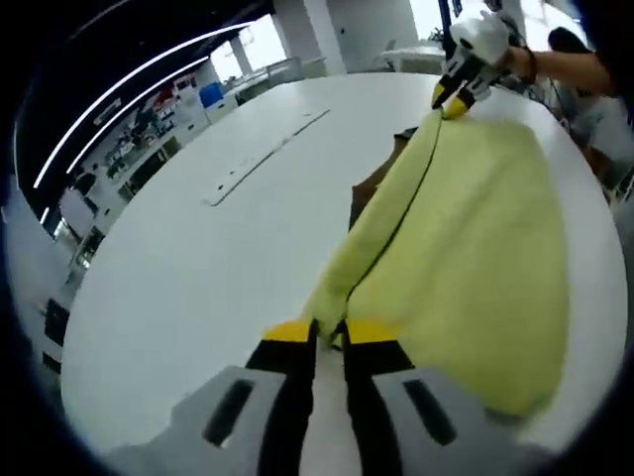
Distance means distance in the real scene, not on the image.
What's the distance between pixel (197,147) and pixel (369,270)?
It's about 66 centimeters.

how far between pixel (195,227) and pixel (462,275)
Best guess: 30 centimeters.

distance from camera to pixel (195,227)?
It's roughly 25 centimeters from the lens.

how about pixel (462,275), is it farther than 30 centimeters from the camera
no

